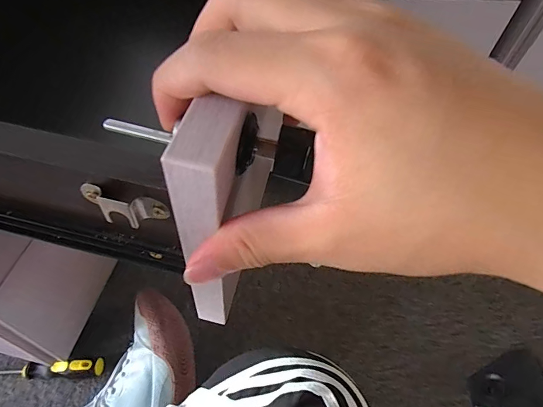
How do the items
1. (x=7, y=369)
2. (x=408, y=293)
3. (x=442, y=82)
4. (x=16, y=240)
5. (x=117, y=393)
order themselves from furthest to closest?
(x=408, y=293), (x=7, y=369), (x=117, y=393), (x=16, y=240), (x=442, y=82)

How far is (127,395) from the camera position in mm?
445

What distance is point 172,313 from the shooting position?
19.84 inches

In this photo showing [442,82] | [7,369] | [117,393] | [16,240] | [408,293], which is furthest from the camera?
[408,293]

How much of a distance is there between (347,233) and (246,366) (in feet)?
1.051

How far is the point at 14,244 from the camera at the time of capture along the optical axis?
345mm

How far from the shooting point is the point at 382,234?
100 millimetres

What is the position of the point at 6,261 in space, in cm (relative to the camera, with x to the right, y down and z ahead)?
(-25.2, 5.5, 34.1)

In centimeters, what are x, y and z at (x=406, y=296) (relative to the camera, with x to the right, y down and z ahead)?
(23.3, 16.1, 63.6)

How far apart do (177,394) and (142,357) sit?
6.5 cm

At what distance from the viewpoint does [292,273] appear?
645 mm

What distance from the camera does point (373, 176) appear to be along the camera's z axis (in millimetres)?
95

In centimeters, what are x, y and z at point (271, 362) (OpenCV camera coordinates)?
(0.0, 15.6, 35.9)

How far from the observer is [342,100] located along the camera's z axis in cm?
9.0

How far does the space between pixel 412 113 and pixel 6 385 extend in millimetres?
651

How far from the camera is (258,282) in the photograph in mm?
634

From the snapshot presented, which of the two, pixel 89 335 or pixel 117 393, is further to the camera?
pixel 89 335

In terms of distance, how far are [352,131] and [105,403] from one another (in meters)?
0.496

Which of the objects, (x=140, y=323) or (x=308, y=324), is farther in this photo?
(x=308, y=324)

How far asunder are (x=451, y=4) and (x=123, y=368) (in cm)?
64.2

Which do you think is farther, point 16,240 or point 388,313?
point 388,313

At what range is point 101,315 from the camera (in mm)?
581

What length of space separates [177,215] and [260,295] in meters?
0.527
